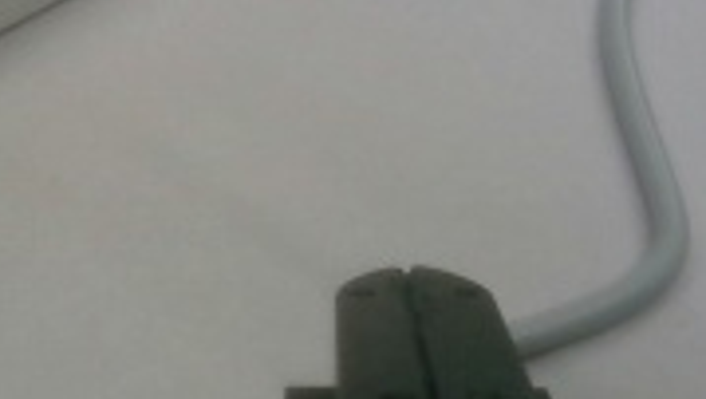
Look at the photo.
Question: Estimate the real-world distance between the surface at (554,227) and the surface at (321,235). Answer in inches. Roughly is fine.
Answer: 2 inches

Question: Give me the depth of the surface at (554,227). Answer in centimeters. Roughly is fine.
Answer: 19 centimeters

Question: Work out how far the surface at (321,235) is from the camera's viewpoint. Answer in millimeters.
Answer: 185 millimeters

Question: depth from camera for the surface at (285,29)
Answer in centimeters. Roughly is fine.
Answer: 23 centimeters

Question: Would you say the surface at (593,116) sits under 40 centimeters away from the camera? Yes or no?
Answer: Yes

